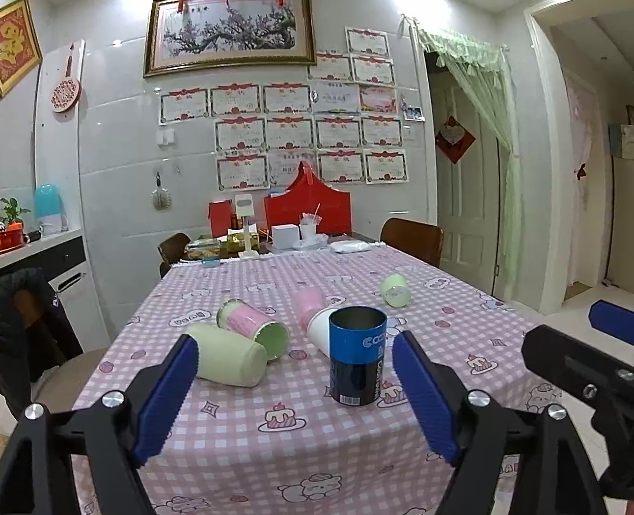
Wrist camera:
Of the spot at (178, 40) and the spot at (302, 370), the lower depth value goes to the spot at (302, 370).
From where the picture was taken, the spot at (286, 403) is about 34.6 centimetres away.
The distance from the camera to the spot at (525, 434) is 6.3 centimetres.
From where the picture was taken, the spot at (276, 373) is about 41.0 centimetres away.
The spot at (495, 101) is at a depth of 177.9 centimetres.
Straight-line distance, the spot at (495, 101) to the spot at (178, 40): 219.2 centimetres.
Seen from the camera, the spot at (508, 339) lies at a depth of 44.0 centimetres.
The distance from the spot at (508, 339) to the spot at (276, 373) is 39.6 centimetres.
